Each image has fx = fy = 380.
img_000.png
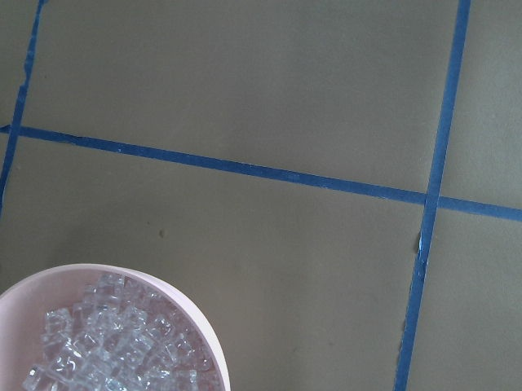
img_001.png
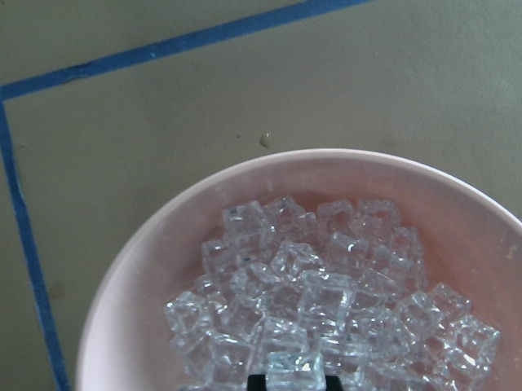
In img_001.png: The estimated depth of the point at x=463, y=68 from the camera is 22.8cm.
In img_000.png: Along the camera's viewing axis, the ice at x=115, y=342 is 30.8cm out.
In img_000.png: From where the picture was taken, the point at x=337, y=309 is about 33.3cm away.
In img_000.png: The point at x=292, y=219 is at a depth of 34.2cm.
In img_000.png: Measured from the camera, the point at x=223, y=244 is 34.8cm away.
